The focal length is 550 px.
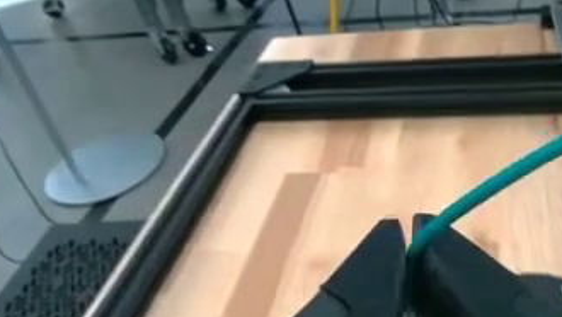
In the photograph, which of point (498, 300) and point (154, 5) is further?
point (154, 5)

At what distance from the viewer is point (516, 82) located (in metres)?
0.461

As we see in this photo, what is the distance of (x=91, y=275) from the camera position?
0.672 meters

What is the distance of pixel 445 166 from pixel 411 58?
18.8 centimetres

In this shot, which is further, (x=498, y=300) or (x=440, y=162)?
(x=440, y=162)

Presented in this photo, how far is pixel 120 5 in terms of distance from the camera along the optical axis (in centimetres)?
348.6

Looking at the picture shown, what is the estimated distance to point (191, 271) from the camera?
0.389 m

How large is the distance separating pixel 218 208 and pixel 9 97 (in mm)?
2534

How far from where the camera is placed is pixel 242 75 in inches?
93.48

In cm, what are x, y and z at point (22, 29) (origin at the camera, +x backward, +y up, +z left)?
(-347.7, 76.2, 149.9)

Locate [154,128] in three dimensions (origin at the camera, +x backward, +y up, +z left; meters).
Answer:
(-2.175, 0.114, 0.468)

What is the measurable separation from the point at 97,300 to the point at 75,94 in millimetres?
2362

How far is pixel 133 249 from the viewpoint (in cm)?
39.5

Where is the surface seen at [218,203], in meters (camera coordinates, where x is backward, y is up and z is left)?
(-0.444, -0.035, 0.046)

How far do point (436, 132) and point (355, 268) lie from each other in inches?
15.49

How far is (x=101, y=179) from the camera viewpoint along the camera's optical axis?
1.919m

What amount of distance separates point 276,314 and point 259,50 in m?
2.285

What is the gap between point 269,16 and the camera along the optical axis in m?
2.859

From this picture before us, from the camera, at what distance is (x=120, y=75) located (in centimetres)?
262.6

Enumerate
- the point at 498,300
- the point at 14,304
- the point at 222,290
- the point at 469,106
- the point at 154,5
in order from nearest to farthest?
the point at 498,300
the point at 222,290
the point at 469,106
the point at 14,304
the point at 154,5

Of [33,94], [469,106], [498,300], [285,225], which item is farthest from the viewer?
[33,94]

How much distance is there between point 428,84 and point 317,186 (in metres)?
0.154

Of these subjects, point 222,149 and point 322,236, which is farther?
point 222,149
